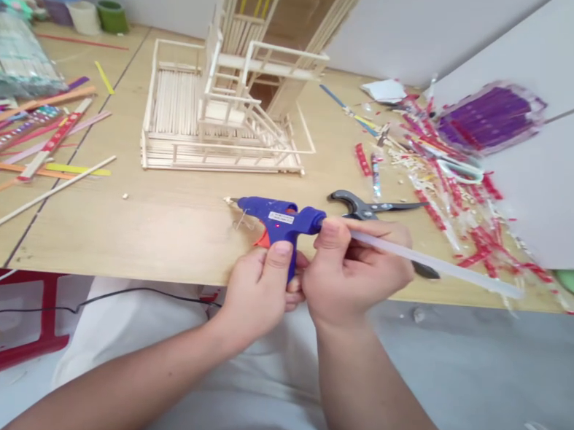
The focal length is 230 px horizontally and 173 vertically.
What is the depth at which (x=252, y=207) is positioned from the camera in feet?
0.798

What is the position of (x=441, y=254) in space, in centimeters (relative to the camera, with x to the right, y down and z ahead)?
(21.4, 7.6, 41.7)

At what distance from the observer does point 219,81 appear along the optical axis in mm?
300

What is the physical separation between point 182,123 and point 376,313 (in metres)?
1.364

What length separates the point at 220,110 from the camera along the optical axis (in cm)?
27.5

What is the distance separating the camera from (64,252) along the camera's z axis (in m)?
0.184

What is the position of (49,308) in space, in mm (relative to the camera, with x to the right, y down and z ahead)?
(-726, 395, 540)

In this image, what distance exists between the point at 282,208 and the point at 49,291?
0.853 m

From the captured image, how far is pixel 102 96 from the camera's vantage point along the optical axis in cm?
27.4

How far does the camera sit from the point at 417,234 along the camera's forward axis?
42.2cm

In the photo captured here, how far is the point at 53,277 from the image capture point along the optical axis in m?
0.544

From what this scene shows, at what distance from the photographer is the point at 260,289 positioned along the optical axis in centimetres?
19.1

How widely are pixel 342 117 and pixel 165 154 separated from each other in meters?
0.371

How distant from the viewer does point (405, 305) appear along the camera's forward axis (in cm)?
129.3

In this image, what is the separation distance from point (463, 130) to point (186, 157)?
562 millimetres

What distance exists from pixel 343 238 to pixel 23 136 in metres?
0.388

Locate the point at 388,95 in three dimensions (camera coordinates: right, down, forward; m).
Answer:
(0.214, -0.358, 0.597)
